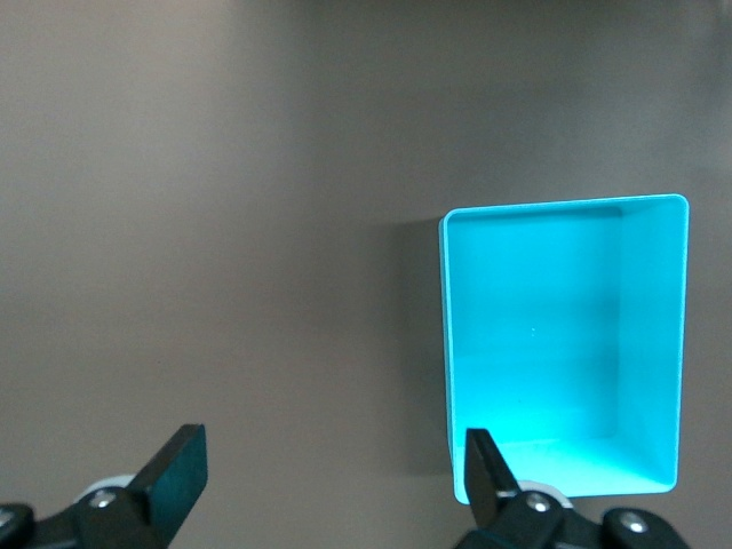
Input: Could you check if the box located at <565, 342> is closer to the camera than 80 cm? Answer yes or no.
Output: yes
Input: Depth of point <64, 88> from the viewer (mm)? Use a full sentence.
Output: The depth of point <64, 88> is 516 mm.
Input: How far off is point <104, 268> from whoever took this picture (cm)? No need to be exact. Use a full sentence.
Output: Point <104, 268> lies at roughly 55 cm from the camera.
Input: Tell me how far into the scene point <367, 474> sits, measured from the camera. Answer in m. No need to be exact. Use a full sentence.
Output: Relative to the camera, point <367, 474> sits at a depth of 0.59 m.
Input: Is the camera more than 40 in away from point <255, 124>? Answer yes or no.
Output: no
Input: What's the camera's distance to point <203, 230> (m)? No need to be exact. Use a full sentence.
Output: From the lens, point <203, 230> is about 0.54 m away.
